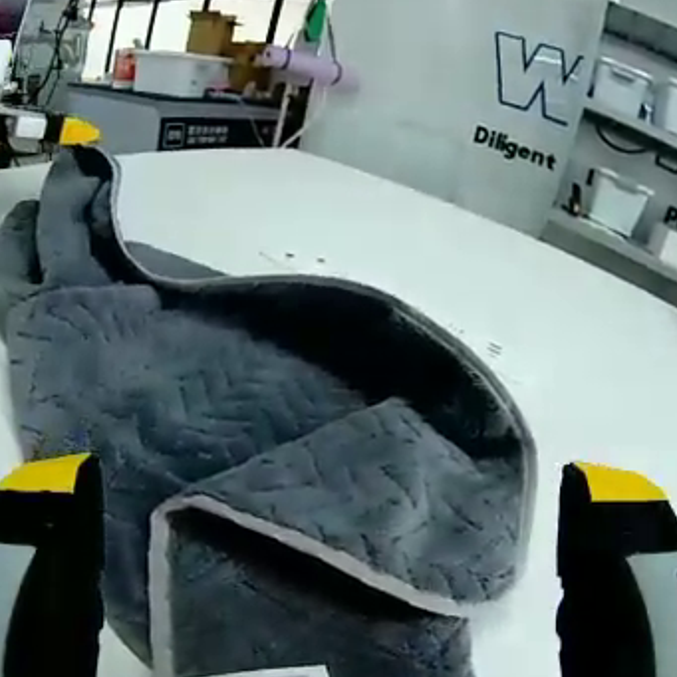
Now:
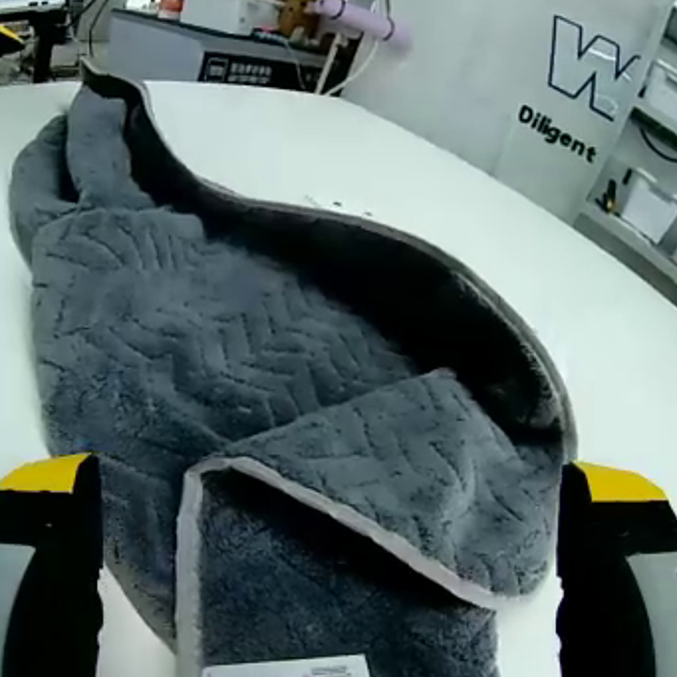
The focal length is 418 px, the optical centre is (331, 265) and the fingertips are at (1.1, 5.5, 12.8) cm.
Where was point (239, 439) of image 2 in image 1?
[198, 480]
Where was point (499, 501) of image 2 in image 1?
[457, 513]
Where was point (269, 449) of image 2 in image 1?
[221, 486]
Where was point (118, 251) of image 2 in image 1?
[79, 325]
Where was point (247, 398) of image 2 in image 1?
[207, 445]
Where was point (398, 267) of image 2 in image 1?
[337, 312]
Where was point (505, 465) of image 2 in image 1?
[462, 479]
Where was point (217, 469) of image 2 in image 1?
[178, 508]
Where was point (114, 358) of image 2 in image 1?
[84, 419]
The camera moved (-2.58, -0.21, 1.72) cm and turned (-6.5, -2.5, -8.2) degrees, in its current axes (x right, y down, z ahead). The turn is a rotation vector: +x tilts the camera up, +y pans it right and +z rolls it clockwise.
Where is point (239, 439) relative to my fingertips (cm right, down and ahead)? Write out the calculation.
Match in image 1: (198, 480)
Lens distortion: too large to triangulate
Depth by eye ≈ 16.6 cm
Right of the camera ≈ -3.9 cm
Down from the camera ≈ 7.5 cm
From the fingertips = (right, down, depth) - fingertips = (-3.9, 7.5, 16.6) - (1.1, 5.5, 12.8) = (-5.0, 2.0, 3.8) cm
Between the fingers? no
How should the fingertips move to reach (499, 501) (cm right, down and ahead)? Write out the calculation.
Match in image 1: (457, 513)
Lens distortion: too large to triangulate
Depth by eye ≈ 15.1 cm
Right of the camera ≈ 7.4 cm
Down from the camera ≈ 10.3 cm
From the fingertips = (right, down, depth) - fingertips = (7.4, 10.3, 15.1) - (1.1, 5.5, 12.8) = (6.3, 4.8, 2.3) cm
Between the fingers? no
